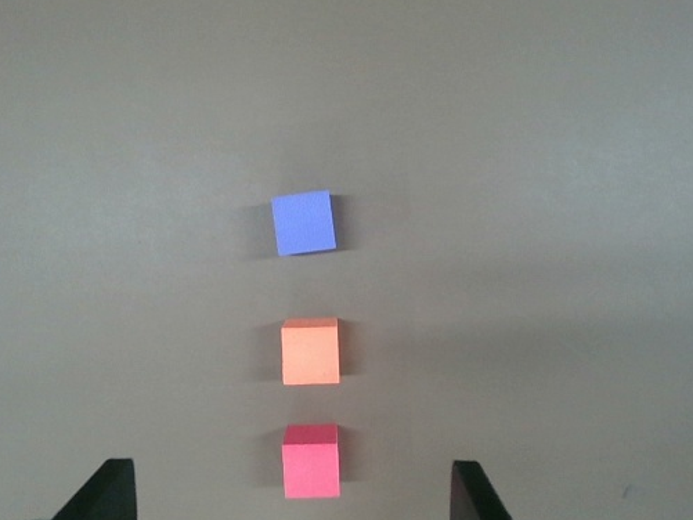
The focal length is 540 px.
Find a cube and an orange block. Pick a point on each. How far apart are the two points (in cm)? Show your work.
Cube: pixel (311, 470), depth ≈ 58.9 cm
Orange block: pixel (311, 360), depth ≈ 56.9 cm
Difference in the image plane ≈ 12.5 cm
Depth difference = 58.9 − 56.9 = 2.0 cm
Straight-line distance = √(difference in the image plane² + depth difference²) = √(12.5² + 2.0²) = 12.7 cm
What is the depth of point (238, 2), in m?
0.589
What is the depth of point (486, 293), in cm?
62.2
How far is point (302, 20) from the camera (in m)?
0.590
